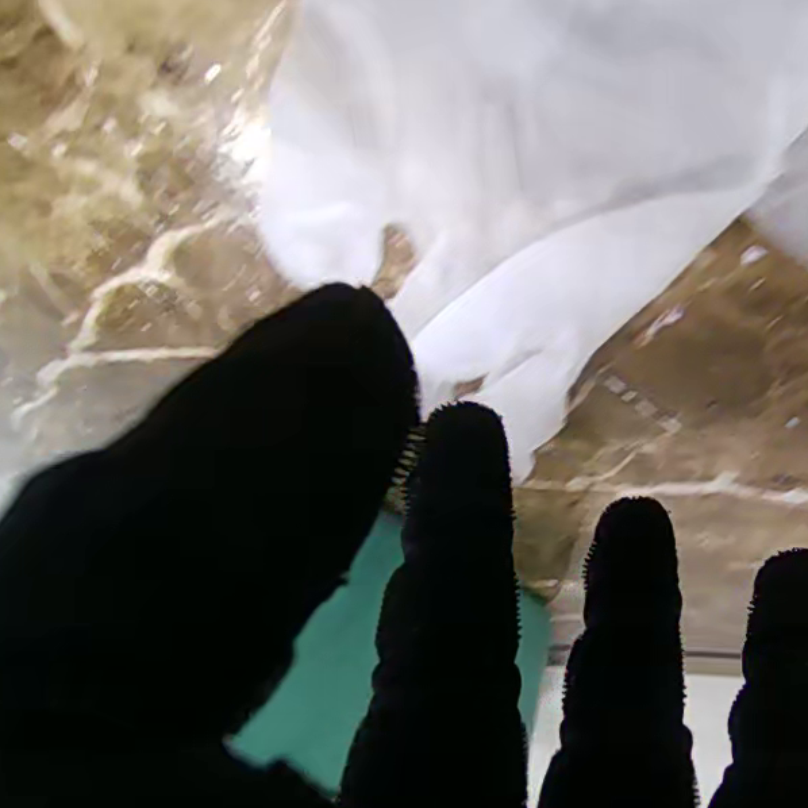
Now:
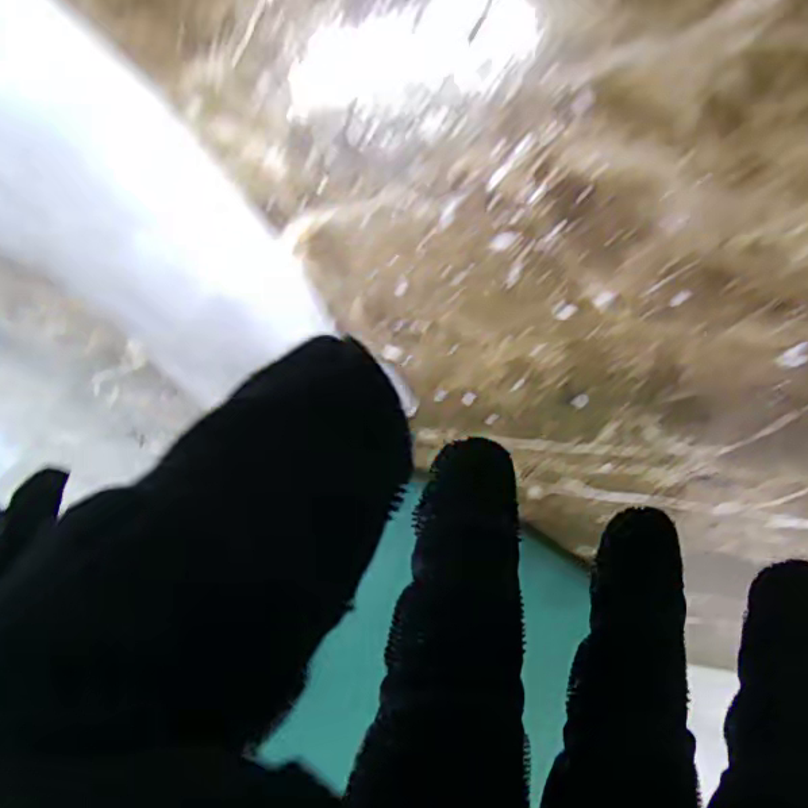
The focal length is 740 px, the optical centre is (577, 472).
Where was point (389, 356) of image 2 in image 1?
hidden
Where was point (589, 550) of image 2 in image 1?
hidden
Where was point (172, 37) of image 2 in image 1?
[39, 97]
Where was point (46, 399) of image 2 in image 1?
out of view
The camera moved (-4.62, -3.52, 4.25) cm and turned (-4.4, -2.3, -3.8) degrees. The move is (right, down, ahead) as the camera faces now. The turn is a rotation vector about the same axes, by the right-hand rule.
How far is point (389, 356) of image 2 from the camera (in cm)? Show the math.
Match in image 1: hidden, so can't triangulate
Depth: about 25.4 cm
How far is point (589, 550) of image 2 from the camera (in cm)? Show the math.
Match in image 1: hidden, so can't triangulate
Depth: about 40.4 cm
